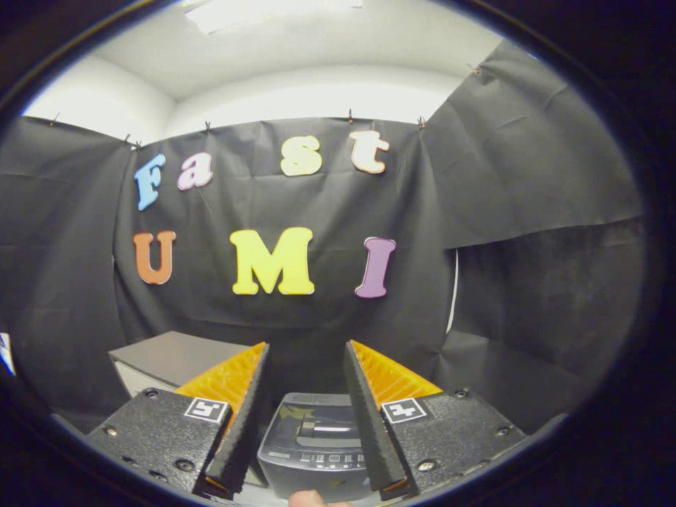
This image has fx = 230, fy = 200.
Input: Can you tell how far the surface at (144, 236) is from the camera?
Output: Approx. 0.831 metres.
Input: Can you tell how far the surface at (235, 331) is from the camera?
Output: Approx. 0.885 metres.
Input: Can you tell how far the grey box at (165, 358) is from the camera?
Output: Approx. 0.378 metres.
